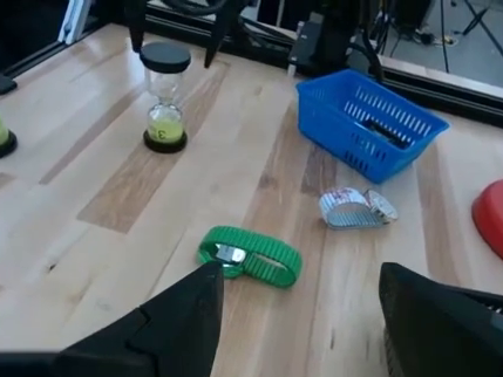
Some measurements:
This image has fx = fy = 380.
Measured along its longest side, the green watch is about 8.1 cm.
